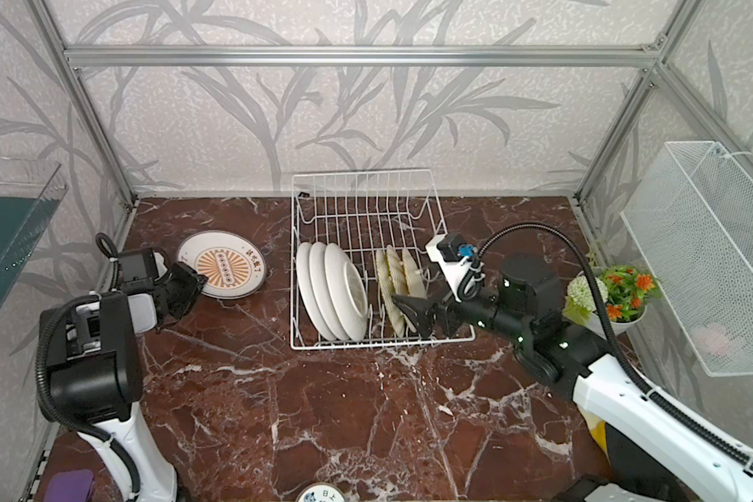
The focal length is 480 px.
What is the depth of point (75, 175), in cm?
105.5
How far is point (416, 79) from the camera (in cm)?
103.6
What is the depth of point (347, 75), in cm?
102.8
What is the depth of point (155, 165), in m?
1.206
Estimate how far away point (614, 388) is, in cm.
51.6
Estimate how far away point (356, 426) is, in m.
0.869
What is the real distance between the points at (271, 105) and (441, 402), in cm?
71.9
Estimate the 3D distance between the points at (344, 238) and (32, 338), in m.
0.657
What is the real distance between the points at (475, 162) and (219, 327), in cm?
73.8
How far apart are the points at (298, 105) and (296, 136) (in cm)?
8.9
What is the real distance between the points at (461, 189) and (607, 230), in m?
0.371
